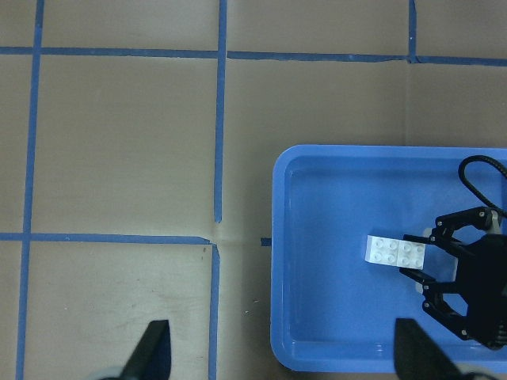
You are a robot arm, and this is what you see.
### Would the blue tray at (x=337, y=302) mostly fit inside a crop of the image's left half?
no

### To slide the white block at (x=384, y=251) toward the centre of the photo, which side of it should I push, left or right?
right

